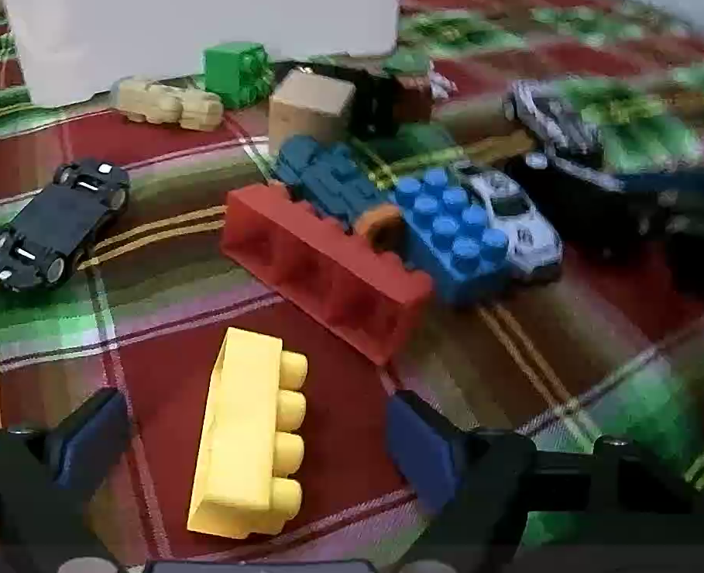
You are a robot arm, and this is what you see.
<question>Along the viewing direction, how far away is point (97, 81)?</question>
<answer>29.4 cm</answer>
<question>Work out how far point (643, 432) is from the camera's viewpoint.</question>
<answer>15.9 cm</answer>
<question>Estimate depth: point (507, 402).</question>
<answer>16.6 cm</answer>
